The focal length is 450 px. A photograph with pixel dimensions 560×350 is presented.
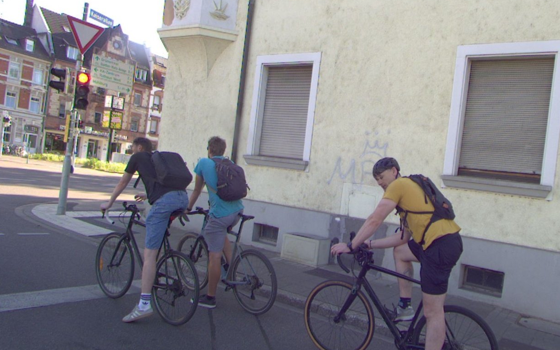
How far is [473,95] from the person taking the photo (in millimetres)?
6527

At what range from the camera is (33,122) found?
189 ft

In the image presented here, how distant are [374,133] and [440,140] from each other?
3.78ft

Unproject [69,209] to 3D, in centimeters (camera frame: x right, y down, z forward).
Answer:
(-508, 83, 1170)

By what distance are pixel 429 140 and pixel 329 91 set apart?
2.04 m

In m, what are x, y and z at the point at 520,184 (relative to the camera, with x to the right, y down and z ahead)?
(3.27, 0.12, 5.79)

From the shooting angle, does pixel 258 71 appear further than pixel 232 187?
Yes

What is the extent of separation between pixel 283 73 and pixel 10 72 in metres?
56.5

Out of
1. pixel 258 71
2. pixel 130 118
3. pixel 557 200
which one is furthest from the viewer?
pixel 130 118

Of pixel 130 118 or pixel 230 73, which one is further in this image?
pixel 130 118

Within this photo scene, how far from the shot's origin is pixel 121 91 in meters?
11.5

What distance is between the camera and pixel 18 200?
12714 mm

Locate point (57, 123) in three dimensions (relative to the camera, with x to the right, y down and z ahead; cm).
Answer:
(-2718, -614, 5972)

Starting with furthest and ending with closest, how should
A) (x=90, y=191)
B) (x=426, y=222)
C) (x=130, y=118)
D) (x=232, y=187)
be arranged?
(x=130, y=118)
(x=90, y=191)
(x=232, y=187)
(x=426, y=222)

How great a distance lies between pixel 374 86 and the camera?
7.42 metres

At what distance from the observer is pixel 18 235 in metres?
8.17

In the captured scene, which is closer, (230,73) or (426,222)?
(426,222)

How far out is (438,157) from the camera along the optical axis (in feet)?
21.9

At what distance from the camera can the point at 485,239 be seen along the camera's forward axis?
6.16 m

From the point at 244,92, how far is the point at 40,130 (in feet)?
186

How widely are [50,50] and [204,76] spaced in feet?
185

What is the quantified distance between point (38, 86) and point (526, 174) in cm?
6123

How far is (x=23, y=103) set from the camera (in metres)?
56.7
